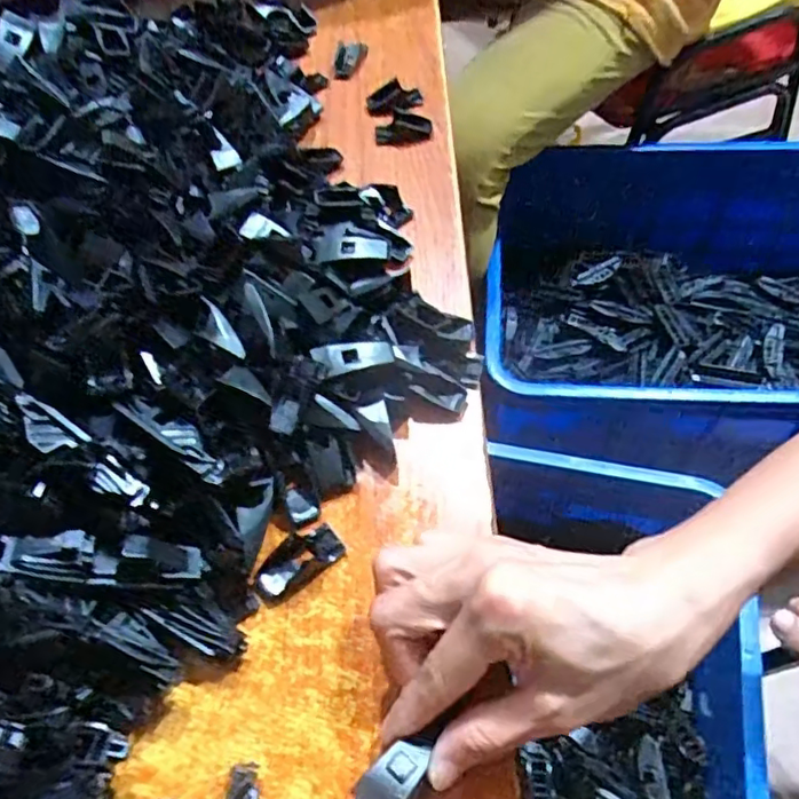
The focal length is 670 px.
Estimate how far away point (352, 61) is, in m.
0.532
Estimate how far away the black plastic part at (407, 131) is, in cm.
48.0
